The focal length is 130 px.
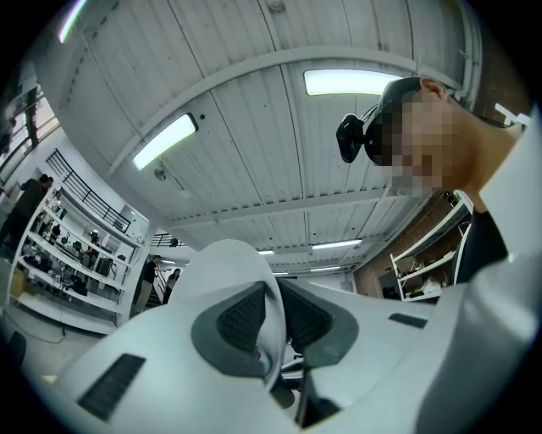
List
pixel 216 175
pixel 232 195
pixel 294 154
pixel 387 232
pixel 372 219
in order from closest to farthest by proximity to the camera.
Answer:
pixel 294 154
pixel 216 175
pixel 232 195
pixel 372 219
pixel 387 232

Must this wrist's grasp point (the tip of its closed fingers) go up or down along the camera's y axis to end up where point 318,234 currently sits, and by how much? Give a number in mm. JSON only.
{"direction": "down", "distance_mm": 433}

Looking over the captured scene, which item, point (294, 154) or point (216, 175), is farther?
point (216, 175)

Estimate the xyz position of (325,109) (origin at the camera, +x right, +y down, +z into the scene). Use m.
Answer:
(0.602, -1.175, 1.105)

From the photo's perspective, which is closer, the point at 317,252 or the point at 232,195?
the point at 232,195

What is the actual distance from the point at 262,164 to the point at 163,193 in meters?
2.211

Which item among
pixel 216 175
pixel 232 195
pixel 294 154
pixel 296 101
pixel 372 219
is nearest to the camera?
pixel 296 101

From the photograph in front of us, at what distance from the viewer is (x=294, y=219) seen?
2.847 meters

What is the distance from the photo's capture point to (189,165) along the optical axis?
5.683 ft

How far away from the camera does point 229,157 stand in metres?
1.651

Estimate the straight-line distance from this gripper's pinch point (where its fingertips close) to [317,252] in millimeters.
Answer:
4852

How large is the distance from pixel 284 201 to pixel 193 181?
166.0 centimetres

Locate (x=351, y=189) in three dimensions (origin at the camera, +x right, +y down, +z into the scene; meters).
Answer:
(1.442, -0.484, 2.038)

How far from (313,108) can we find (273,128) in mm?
500

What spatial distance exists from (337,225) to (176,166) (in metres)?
3.598

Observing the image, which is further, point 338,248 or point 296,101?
point 338,248

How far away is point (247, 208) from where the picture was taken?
8.172 ft

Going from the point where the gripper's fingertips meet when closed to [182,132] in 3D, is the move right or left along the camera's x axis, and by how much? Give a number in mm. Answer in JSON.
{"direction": "left", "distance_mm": 870}

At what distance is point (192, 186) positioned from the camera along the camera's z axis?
2093mm

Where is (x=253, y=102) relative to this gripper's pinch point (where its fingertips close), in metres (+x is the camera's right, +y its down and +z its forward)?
(-0.189, -1.260, 0.983)

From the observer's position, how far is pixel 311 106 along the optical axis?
109.6 cm

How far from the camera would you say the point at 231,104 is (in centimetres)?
109.8

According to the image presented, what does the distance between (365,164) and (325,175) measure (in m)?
0.647

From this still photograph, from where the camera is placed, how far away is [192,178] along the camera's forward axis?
1.937 m

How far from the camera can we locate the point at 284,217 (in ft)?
9.097

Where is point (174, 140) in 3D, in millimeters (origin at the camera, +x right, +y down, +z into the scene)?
(-999, -790, 1025)

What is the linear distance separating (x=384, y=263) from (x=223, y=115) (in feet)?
18.566
